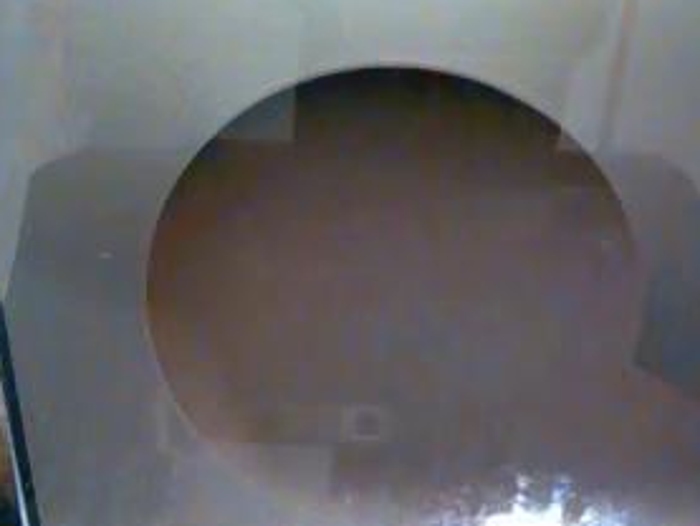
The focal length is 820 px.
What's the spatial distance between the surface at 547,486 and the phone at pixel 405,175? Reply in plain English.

Looks like 1.4 inches.

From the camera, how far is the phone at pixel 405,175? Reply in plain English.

Its depth is about 2.8 inches.

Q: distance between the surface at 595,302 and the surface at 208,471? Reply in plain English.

About 1.6 inches apart.

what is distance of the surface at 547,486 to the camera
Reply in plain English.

Somewhere near 3.2 inches.

